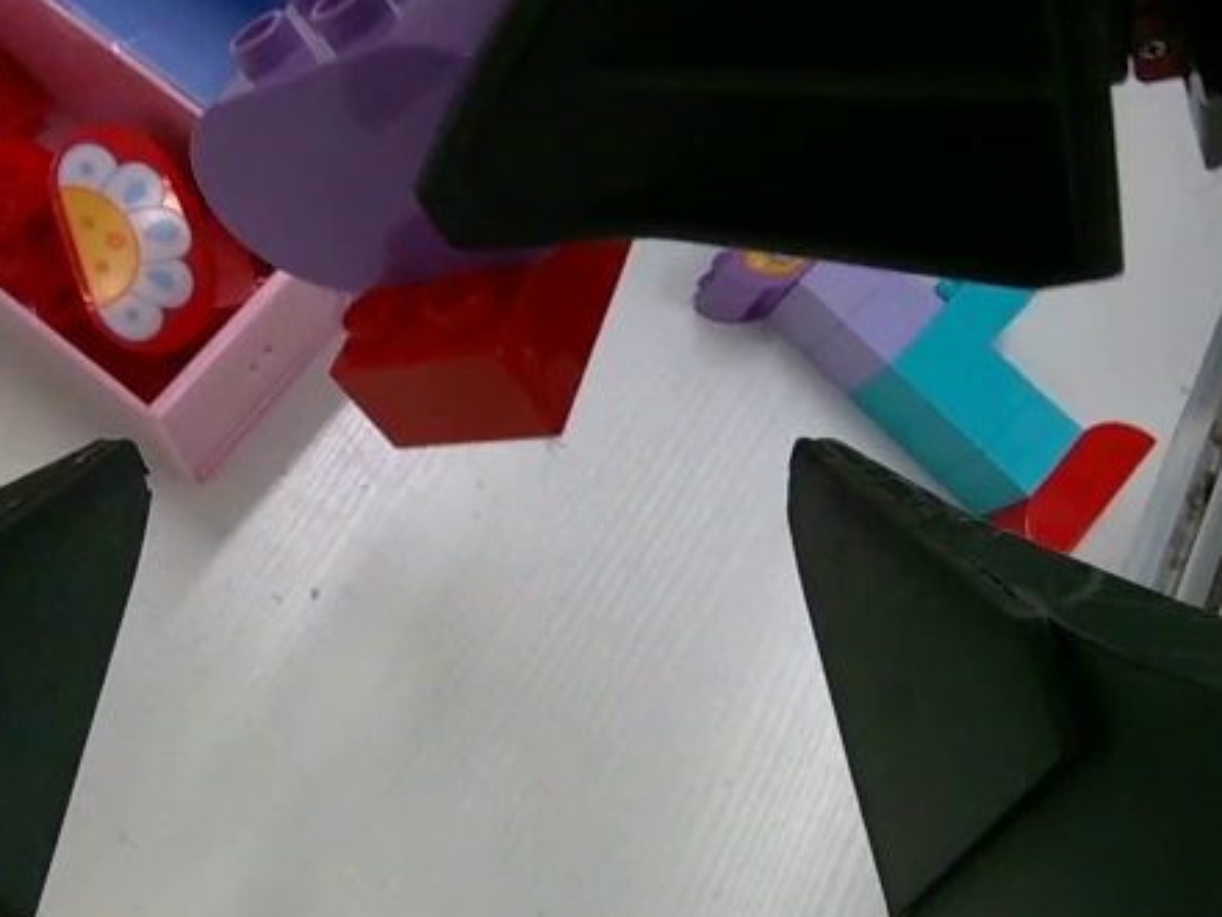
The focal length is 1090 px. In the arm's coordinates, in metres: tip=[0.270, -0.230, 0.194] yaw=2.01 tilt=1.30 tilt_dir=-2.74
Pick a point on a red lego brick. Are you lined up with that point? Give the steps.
Red lego brick: pixel (477, 355)
Going straight down, the gripper lands at: (418, 652)
Error right in the image: about 0.002 m
Error up in the image: about 0.011 m
Image right, in the arm's axes = (cos(yaw), sin(yaw)) = (cos(2.01), sin(2.01)) = (-0.425, 0.905)
Image up, in the arm's axes = (-sin(yaw), cos(yaw)) = (-0.905, -0.425)
Move = error right * image right + error up * image up = 0.002 * (-0.425, 0.905) + 0.011 * (-0.905, -0.425) = (-0.011, -0.003) m
New position = tip + move = (0.270, -0.230) + (-0.011, -0.003) = (0.259, -0.233) m
Length of the move = sqrt((-0.011)^2 + (-0.003)^2) = 0.011 m
Lined up (within 0.02 m)? 0.011 < 0.02, so yes
